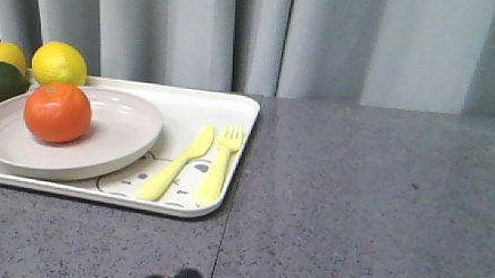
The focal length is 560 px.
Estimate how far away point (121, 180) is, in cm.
55.3
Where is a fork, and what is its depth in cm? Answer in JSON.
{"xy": [233, 135], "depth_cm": 62.8}
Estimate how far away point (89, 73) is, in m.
0.846
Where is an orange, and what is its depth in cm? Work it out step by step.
Position in the image: (58, 114)
Edge pixels: (24, 113), (90, 113)
Span in the image = 90 - 24 = 66 px
Actual span ≈ 6.9 cm
Distance = focal length * actual span / span in the image = 560 * 6.9 / 66 = 58.5 cm
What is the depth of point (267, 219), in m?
0.504
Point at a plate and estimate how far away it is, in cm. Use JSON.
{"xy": [127, 123], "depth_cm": 66.5}
